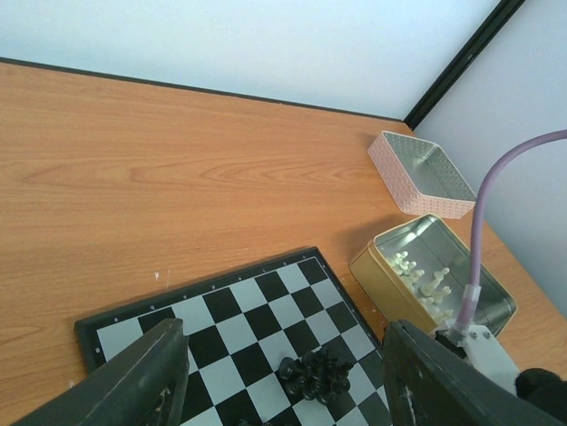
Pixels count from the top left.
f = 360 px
The spot at pixel column 114, row 84 vs the spot at pixel column 444, row 49: is the first one farther from the camera?
A: Yes B: No
Answer:
B
distance camera the spot at pixel column 213, row 310
A: 14 inches B: 7 inches C: 4 inches
Answer:
A
From the camera's point of view, how much farther is the spot at pixel column 199, row 23 than the spot at pixel column 185, row 180?
A: 3 inches B: 4 inches
Answer:
B
Depth estimate for the spot at pixel column 262, row 145, please.
A: 23 inches B: 48 inches
Answer:
A
